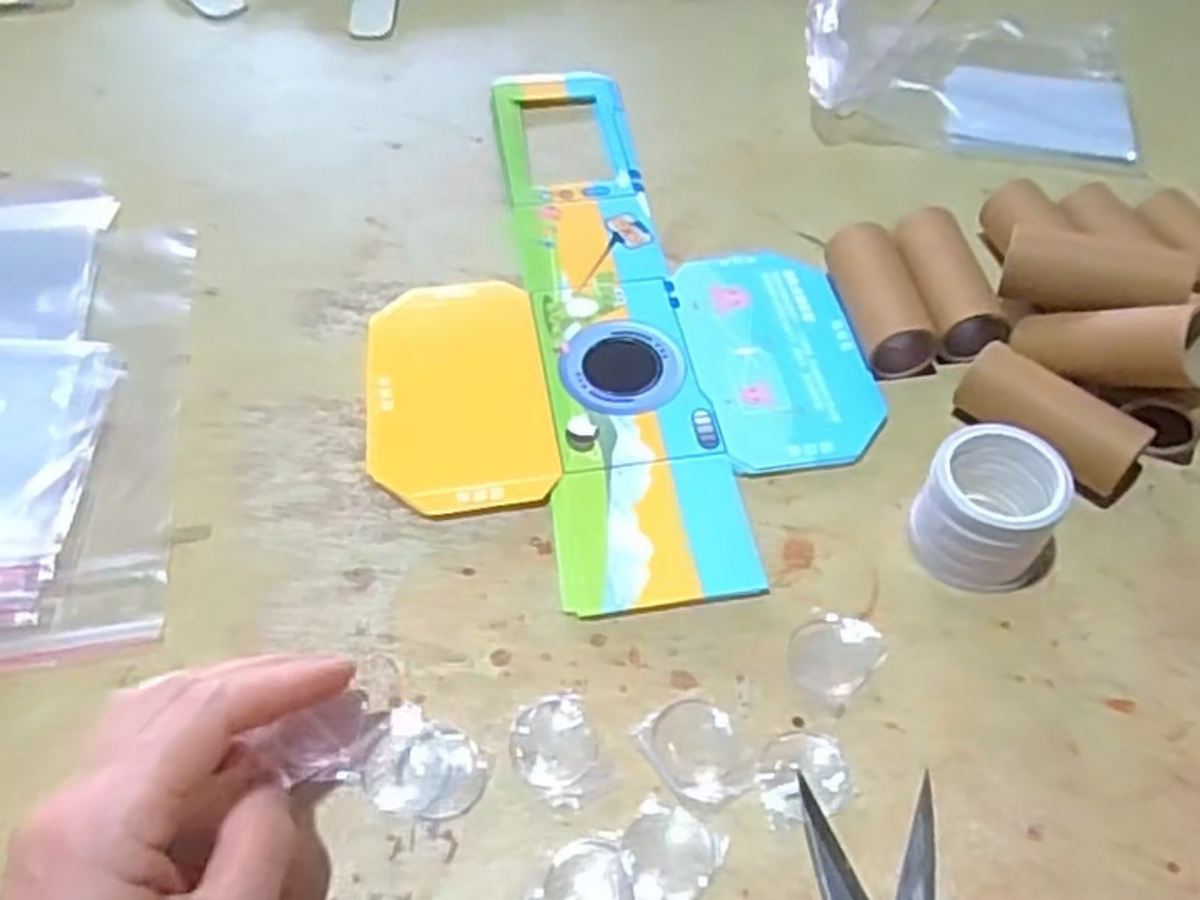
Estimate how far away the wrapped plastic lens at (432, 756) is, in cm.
33.1
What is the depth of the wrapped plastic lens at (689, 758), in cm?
33.5
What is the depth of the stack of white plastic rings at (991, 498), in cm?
36.7
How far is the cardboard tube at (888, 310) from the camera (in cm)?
44.9
